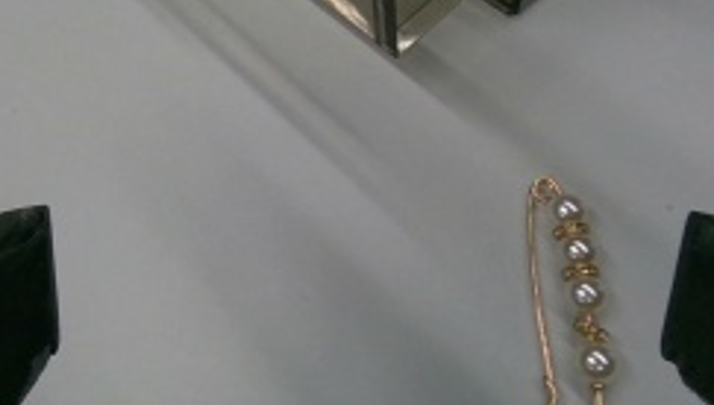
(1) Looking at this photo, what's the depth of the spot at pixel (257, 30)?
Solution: 23.3 centimetres
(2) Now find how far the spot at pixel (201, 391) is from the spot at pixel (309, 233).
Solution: 5.8 centimetres
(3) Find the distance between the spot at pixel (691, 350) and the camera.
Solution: 9.1 centimetres
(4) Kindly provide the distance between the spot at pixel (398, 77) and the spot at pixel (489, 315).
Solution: 8.6 centimetres
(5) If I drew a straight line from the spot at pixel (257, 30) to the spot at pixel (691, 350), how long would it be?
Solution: 18.4 centimetres
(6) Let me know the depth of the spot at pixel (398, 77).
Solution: 22.2 centimetres
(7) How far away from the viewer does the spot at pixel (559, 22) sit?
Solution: 22.8 centimetres
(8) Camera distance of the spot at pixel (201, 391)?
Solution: 18.5 centimetres
